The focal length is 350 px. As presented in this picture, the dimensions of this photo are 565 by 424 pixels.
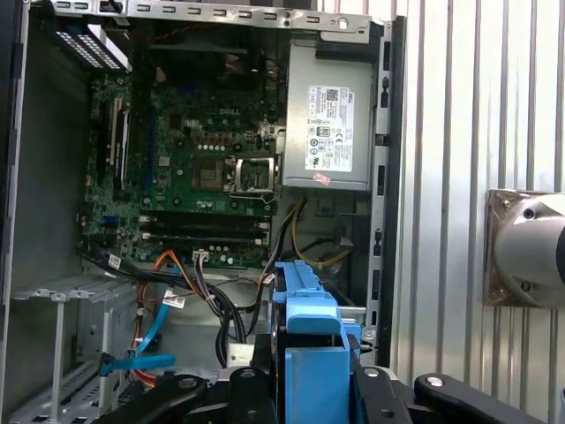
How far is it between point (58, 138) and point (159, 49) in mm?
162

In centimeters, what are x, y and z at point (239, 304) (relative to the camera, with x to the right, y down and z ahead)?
(-5.3, 11.5, 45.6)

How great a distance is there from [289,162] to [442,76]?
31.4 cm

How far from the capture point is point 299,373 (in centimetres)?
11.3

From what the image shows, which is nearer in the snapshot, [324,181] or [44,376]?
[324,181]

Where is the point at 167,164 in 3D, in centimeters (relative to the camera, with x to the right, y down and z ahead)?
(-14.6, -6.6, 45.3)

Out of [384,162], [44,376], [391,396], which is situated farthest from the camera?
[44,376]

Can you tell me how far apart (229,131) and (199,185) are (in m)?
0.081

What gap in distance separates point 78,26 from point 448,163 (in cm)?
46.3

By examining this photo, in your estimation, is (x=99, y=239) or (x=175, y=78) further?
(x=99, y=239)

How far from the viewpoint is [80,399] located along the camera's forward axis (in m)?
0.351

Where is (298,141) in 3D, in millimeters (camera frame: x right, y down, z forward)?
(17, -67, 316)

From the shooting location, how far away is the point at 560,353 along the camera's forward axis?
0.482m

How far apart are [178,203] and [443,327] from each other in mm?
395

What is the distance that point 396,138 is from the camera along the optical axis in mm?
305

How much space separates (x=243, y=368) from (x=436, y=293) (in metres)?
0.432

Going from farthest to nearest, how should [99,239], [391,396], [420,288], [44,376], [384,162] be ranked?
[420,288] → [99,239] → [44,376] → [384,162] → [391,396]

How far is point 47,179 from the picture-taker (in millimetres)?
363

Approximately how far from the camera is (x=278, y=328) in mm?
129

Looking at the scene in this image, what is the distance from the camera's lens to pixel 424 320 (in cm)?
47.8

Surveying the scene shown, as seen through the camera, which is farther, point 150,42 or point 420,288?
point 420,288

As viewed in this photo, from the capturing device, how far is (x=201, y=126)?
456mm

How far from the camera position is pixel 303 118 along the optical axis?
12.47 inches
